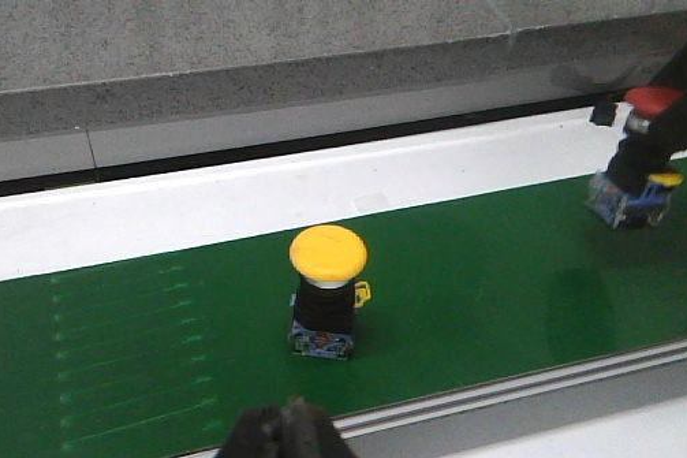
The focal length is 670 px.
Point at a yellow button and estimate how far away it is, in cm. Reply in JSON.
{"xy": [328, 253], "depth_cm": 32.6}
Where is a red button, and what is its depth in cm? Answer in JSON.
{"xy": [650, 101], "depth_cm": 35.8}
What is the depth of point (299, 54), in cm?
55.0
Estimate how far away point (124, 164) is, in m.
0.600
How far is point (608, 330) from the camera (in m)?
0.392
